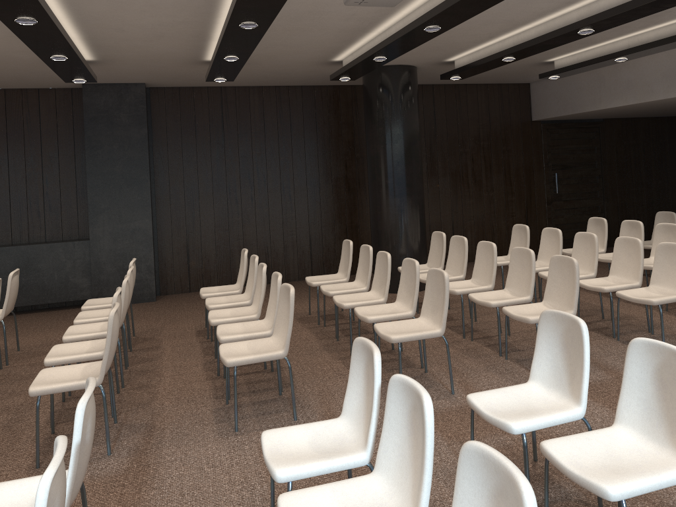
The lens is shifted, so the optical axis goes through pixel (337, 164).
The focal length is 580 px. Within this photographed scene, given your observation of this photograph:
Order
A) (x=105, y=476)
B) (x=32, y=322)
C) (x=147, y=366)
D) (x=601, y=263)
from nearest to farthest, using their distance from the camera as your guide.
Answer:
(x=105, y=476)
(x=147, y=366)
(x=32, y=322)
(x=601, y=263)

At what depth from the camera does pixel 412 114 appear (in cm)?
808

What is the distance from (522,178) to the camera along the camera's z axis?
10536mm

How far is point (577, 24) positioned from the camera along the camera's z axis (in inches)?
211

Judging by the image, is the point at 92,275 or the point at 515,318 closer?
the point at 515,318

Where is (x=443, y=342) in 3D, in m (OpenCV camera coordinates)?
(1.03, 1.74, 5.64)

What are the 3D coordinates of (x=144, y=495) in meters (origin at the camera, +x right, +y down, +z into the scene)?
(-1.06, 1.83, 3.19)

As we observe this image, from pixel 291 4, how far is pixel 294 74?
348 cm

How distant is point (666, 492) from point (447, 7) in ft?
10.9

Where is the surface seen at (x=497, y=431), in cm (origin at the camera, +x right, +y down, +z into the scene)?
(102, 172, 372)

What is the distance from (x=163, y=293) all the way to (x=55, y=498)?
7280 millimetres

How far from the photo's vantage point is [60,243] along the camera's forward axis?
8.02m

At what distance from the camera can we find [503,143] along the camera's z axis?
1044 cm

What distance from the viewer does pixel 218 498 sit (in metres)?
3.12

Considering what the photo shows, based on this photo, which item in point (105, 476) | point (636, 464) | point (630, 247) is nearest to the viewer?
point (636, 464)

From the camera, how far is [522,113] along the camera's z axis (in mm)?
10577

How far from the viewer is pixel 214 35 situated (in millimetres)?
5797

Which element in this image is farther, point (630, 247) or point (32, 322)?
point (32, 322)

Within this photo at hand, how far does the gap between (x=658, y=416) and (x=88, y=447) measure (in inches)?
94.9

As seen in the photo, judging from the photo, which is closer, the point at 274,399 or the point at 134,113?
the point at 274,399

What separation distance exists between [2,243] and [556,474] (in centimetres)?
775

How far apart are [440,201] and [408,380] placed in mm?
7950

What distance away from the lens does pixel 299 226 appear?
30.7 feet
